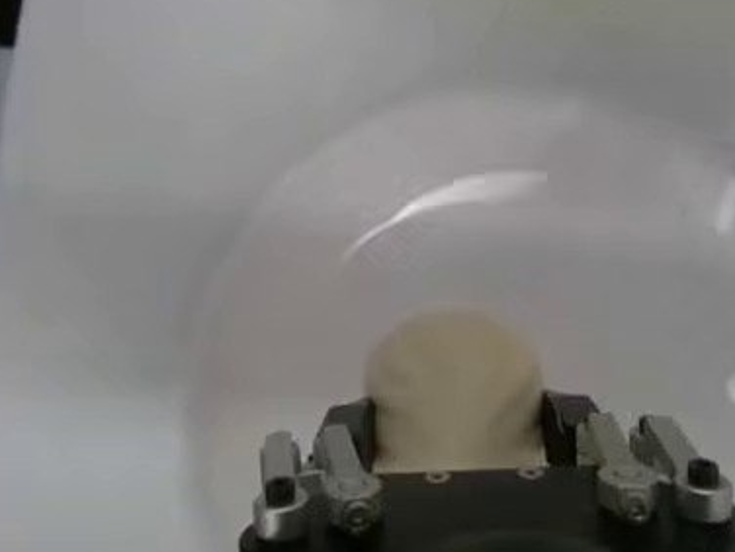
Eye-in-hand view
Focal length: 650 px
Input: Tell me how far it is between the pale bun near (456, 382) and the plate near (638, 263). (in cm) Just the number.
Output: 16.6
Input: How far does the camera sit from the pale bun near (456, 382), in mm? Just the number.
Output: 216
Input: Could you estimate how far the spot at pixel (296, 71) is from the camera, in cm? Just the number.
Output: 34.1
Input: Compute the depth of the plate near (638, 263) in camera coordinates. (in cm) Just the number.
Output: 32.9
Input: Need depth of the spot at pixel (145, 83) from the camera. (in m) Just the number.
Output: 0.340
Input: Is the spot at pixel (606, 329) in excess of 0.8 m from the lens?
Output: no
